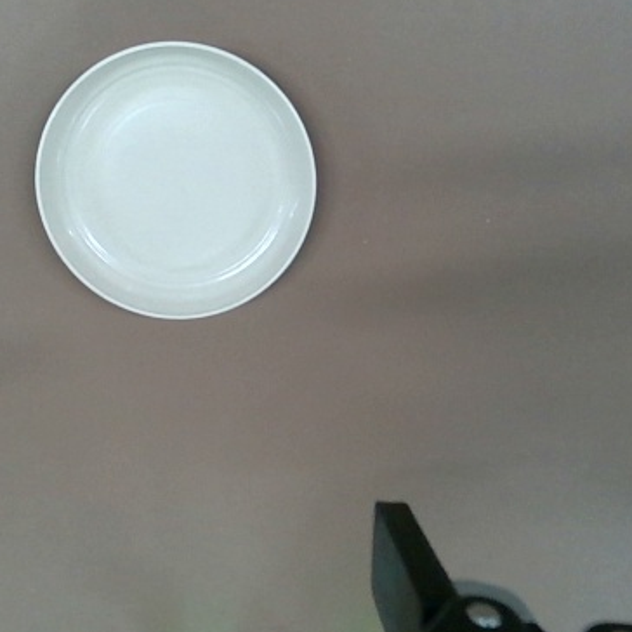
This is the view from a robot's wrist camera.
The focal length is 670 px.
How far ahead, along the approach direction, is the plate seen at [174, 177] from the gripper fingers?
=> I'd say 0.340 m.
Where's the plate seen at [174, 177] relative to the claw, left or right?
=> Left, as far as I can tell.
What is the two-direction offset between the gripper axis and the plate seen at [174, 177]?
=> It's 0.024 m to the left and 0.089 m up.
